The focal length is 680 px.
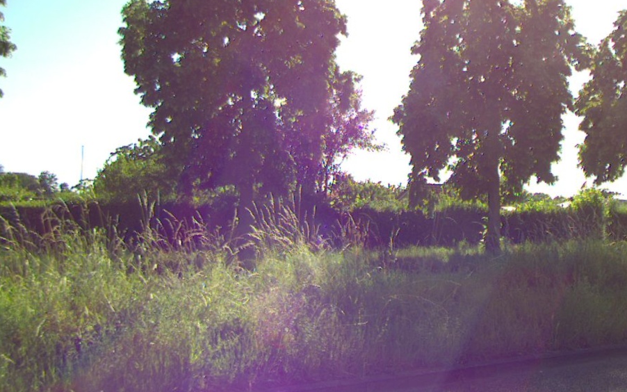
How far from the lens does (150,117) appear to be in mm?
23679

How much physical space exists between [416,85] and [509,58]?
4.21m

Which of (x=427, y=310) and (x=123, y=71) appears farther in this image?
(x=123, y=71)

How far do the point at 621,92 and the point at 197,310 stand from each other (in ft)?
112

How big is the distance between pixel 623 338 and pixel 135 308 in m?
5.12

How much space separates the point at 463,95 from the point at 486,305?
22.8 meters

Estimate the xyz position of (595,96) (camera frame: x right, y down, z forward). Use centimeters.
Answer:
(1577, -536, 3789)

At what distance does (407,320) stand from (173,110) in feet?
61.7

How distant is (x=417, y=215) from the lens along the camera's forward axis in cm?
3099

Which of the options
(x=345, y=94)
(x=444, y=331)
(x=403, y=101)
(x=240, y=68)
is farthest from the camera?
(x=403, y=101)

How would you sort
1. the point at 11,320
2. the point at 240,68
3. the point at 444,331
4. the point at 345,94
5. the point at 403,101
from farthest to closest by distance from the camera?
1. the point at 403,101
2. the point at 345,94
3. the point at 240,68
4. the point at 444,331
5. the point at 11,320

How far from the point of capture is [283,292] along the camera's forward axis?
271 inches

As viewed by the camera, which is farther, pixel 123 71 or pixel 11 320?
pixel 123 71

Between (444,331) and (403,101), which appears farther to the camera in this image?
(403,101)

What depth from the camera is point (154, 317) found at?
5.41 meters

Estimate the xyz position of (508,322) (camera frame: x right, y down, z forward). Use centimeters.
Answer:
(193, 121, 671)

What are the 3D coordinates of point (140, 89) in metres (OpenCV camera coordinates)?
(-5.57, -3.32, 22.34)

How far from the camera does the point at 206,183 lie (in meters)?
24.0

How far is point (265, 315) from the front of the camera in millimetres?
6278

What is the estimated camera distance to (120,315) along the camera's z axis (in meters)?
5.96

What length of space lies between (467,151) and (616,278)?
67.6ft

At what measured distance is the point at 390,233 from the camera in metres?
30.3

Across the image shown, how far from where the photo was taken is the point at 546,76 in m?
26.9
